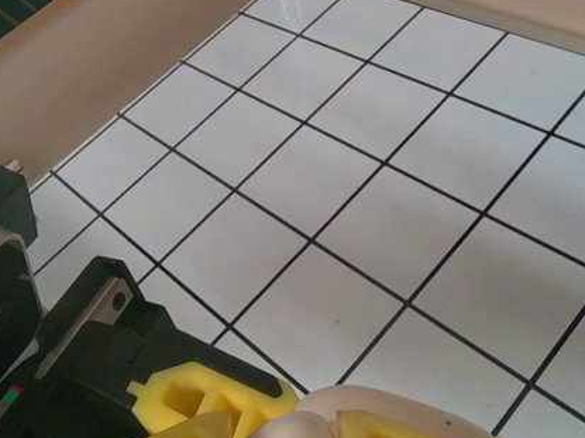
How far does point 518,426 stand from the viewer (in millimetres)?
356

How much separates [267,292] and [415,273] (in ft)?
0.39

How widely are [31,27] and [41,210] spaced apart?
201mm

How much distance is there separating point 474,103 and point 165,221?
30.9 centimetres

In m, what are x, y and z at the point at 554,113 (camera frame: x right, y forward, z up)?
(0.229, 0.496, 0.092)

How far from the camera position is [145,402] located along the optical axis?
13.8 cm

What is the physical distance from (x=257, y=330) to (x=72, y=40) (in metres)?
0.42

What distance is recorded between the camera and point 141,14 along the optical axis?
0.68 metres

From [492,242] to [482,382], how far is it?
4.43 inches

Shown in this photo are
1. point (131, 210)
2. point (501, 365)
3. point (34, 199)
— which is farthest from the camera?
point (34, 199)

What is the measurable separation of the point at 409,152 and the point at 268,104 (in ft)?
0.54

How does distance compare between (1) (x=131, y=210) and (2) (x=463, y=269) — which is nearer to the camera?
(2) (x=463, y=269)

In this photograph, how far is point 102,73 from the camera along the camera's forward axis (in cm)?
67.5

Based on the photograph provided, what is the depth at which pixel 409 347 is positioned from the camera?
40.3cm

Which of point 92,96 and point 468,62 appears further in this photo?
point 92,96

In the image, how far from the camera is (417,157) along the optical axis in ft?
1.65

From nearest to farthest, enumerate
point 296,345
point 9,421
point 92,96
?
point 9,421, point 296,345, point 92,96

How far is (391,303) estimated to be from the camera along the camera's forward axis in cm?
42.6

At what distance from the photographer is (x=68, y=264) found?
0.52m

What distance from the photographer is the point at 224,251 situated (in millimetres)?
490

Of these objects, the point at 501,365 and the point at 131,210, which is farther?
the point at 131,210

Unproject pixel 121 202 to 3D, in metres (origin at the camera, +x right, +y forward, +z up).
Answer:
(-0.172, 0.555, 0.017)

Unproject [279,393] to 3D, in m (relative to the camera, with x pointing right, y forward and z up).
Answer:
(-0.003, 0.146, -0.046)
